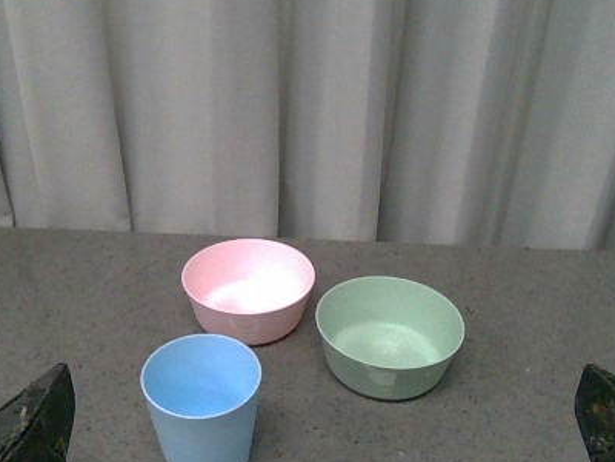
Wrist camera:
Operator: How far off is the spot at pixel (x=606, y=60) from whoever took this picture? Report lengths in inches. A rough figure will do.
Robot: 24in
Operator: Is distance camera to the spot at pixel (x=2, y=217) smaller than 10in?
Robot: no
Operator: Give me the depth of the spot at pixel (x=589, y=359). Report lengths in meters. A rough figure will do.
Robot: 0.53m
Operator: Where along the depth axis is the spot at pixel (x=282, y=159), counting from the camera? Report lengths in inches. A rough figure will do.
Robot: 26in
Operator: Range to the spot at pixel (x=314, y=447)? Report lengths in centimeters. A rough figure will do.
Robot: 43cm
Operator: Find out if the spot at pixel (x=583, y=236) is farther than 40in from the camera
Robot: no
